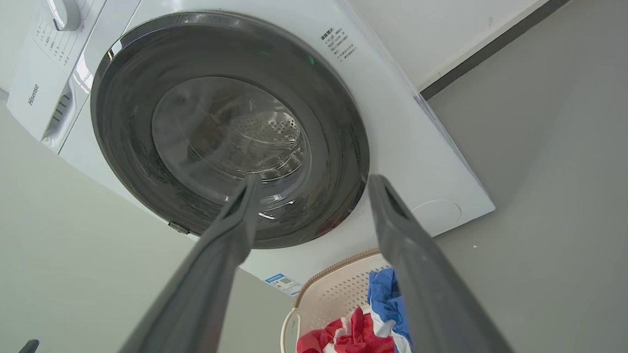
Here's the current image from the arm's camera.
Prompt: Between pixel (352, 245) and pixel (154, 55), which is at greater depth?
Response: pixel (352, 245)

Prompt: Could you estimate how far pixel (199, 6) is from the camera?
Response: 36.0 cm

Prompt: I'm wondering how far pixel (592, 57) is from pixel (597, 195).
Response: 41.0 cm

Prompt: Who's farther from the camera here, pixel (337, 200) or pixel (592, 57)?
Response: pixel (592, 57)

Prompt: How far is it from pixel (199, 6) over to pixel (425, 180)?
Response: 47.3 cm

